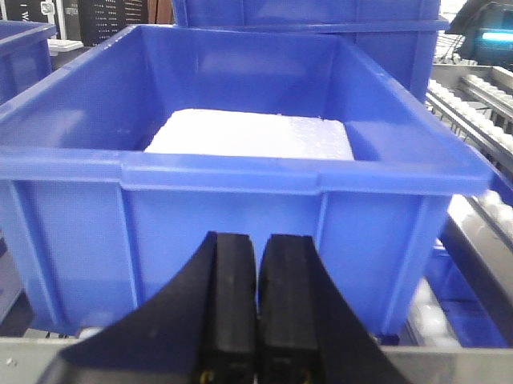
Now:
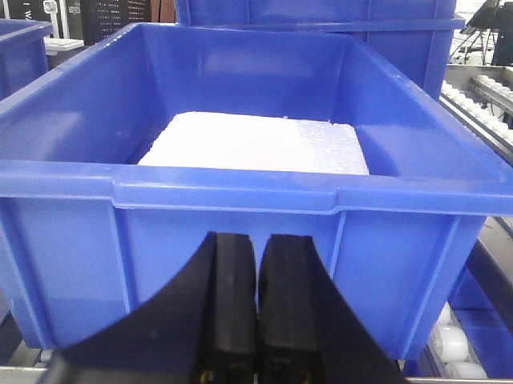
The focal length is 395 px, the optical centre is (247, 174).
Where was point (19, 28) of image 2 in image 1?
[24, 30]
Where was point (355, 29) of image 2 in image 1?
[345, 30]
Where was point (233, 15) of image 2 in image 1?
[229, 17]
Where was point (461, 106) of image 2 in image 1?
[449, 104]
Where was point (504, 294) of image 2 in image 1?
[480, 276]
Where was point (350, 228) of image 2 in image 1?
[333, 208]
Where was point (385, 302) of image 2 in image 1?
[366, 278]
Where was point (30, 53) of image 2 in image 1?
[35, 53]
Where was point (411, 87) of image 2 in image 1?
[393, 84]
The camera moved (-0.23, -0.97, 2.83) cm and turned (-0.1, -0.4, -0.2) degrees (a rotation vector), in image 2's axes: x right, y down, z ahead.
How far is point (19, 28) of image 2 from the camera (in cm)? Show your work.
In image 1: (24, 30)
Lens distortion: small
With the camera's turn undone = (24, 30) rotated by (0.1, 0.4, 0.2) degrees = (28, 29)
Disparity in x = 28 - 19 = 9 px, too small to triangulate
Depth by eye ≈ 64.4 cm
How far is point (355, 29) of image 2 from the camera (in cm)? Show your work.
In image 1: (345, 30)
Lens distortion: small
With the camera's turn undone = (345, 30) rotated by (0.1, 0.4, 0.2) degrees = (349, 29)
Disparity in x = 349 - 355 = -6 px, too small to triangulate
Depth by eye ≈ 62.7 cm
